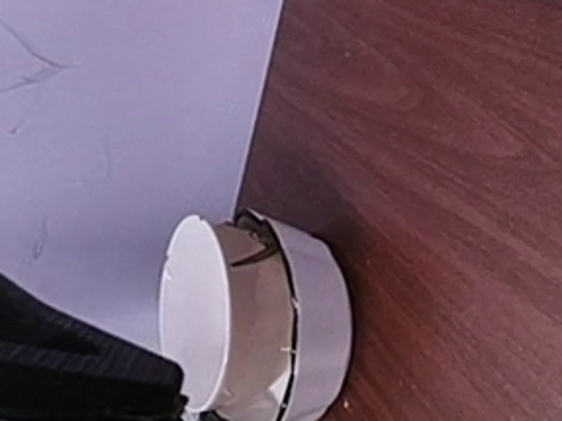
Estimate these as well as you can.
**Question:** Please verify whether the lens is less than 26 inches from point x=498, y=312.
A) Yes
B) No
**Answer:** A

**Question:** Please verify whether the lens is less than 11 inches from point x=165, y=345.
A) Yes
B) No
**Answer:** B

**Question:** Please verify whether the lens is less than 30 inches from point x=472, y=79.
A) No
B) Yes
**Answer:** B

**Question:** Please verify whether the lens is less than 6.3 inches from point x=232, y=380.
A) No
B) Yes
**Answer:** A

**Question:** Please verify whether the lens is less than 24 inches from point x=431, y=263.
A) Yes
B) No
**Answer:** A

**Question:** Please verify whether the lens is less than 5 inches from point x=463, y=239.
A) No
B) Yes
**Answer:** A

